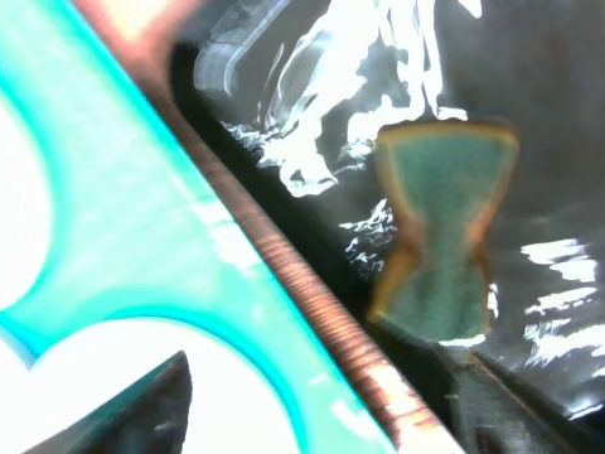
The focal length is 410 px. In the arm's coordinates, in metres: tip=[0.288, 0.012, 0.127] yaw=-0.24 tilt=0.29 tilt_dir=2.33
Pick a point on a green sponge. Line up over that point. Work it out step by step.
Green sponge: at (441, 240)
Going straight down, the gripper lands at: (383, 233)
Offset right in the image ~ 0.029 m
Offset up in the image ~ 0.000 m
Image right, in the arm's axes = (cos(yaw), sin(yaw)) = (cos(-0.24), sin(-0.24)) = (0.971, -0.238)
Image up, in the arm's axes = (-sin(yaw), cos(yaw)) = (0.238, 0.971)
Move = offset right * image right + offset up * image up = 0.029 * (0.971, -0.238) + 0.000 * (0.238, 0.971) = (0.028, -0.007) m
Target = tip + move = (0.288, 0.012) + (0.028, -0.007) = (0.316, 0.005) m
Length of the move = sqrt(0.028**2 + (-0.007)**2) = 0.029 m
Lined up before moving (within 0.02 m)? 0.029 >= 0.02, so no
